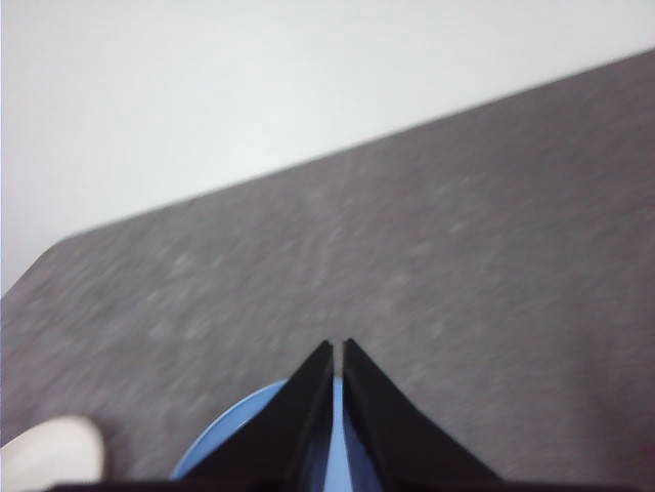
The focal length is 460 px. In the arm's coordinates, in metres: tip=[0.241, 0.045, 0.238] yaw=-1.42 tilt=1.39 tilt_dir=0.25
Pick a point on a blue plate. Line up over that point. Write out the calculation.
Blue plate: pixel (338, 476)
Where the gripper would land: below the image
Gap right in the image ≈ -0.098 m
Gap up in the image ≈ 0.100 m
Image right, in the arm's axes = (cos(yaw), sin(yaw)) = (cos(-1.42), sin(-1.42)) = (0.150, -0.989)
Image up, in the arm's axes = (-sin(yaw), cos(yaw)) = (0.989, 0.150)
Move = gap right × image right + gap up × image up = -0.098 × (0.150, -0.989) + 0.100 × (0.989, 0.150) = (0.084, 0.112) m
Target = tip + move = (0.241, 0.045) + (0.084, 0.112) = (0.325, 0.157) m
Length of the move = √(0.084² + 0.112²) = 0.140 m
Lined up before the move (within 0.02 m)? 0.140 ≥ 0.02, so no
